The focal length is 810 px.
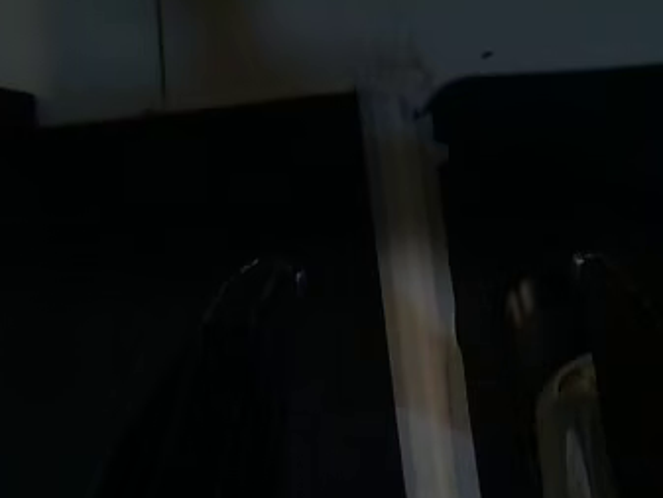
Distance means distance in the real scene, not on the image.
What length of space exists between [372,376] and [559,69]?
276 mm

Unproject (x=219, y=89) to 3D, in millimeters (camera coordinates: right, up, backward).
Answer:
(-92, 132, -657)

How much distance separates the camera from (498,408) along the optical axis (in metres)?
0.623

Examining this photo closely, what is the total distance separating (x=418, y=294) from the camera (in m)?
0.618

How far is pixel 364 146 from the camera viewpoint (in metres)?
0.618

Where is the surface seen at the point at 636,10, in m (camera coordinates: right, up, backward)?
(0.233, 0.181, -0.588)

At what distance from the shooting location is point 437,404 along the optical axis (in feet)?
2.055

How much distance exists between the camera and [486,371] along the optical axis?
617 millimetres

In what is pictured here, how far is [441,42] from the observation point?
610 mm

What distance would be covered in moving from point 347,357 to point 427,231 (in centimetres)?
11.6

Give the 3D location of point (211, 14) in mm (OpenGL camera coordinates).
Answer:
(-99, 195, -656)

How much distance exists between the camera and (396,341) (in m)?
0.624

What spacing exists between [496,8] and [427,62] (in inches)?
2.68

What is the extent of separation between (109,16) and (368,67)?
23.3 cm

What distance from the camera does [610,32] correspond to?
0.589m

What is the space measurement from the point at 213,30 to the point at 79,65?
0.404 ft

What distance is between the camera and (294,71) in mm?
638

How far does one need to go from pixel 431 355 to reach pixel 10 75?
0.432 metres
